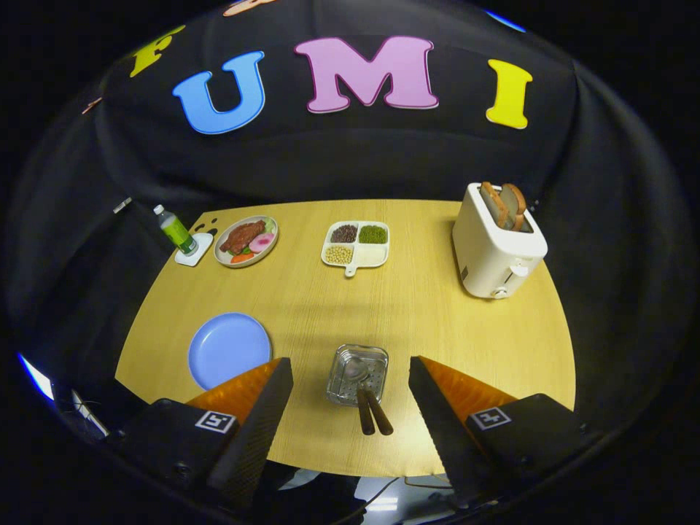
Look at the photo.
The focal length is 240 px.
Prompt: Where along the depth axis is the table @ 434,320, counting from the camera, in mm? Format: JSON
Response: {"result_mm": 394}

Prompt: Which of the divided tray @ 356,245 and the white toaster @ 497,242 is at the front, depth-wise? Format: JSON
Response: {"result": "white toaster"}

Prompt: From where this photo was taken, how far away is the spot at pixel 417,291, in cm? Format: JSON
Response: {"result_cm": 44.4}

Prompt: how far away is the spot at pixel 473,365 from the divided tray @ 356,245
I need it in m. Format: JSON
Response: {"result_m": 0.382}

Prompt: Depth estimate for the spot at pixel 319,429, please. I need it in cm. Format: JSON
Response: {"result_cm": 28.4}

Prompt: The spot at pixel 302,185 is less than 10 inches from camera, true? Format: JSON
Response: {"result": false}

